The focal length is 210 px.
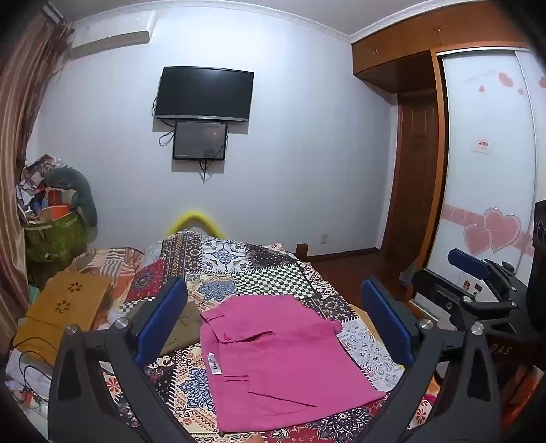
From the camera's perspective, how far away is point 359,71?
160.6 centimetres

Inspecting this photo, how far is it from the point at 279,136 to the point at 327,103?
600 mm

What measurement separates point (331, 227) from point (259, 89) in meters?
1.496

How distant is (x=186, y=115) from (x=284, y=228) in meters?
1.268

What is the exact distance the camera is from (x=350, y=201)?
2109 millimetres

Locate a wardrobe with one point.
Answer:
[488,153]

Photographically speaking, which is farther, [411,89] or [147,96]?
[411,89]

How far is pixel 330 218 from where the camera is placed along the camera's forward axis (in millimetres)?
2079

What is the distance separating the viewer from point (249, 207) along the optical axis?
5.704 ft

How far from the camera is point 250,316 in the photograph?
1.622ft

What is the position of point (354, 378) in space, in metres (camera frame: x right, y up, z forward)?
(0.169, -0.333, 0.322)

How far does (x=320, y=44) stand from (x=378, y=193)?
5.833ft

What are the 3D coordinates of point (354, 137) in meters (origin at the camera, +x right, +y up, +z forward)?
(0.812, 0.836, 1.910)

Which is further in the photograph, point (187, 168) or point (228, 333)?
point (187, 168)

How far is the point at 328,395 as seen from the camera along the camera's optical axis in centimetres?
27.4

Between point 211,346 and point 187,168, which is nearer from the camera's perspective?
point 211,346

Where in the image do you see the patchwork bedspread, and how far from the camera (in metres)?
(273,273), 0.786 metres

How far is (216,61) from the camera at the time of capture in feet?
4.232

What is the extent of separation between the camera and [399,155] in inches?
79.88

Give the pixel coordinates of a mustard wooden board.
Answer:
(65, 307)
